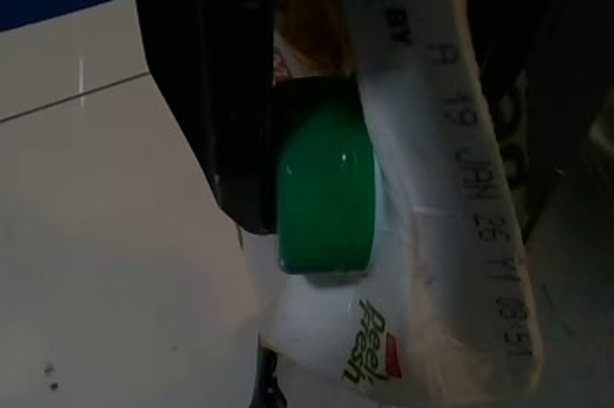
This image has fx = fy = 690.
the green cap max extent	1 inch
